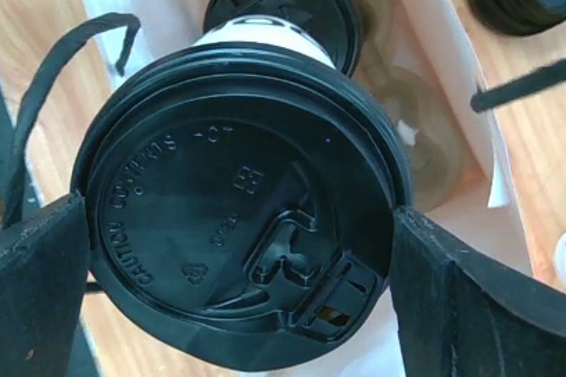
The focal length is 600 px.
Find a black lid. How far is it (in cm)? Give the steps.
Pixel: (240, 175)
Opposite edges: (180, 348), (298, 54)
Span in pixels = √((298 - 180)² + (348 - 54)²) = 317 px
Real span ≈ 7.7 cm
Depth = focal length × real span / span in pixels = 600 × 7.7 / 317 = 14.6 cm
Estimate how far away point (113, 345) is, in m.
0.41
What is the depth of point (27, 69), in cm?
42.4
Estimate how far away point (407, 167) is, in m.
0.14
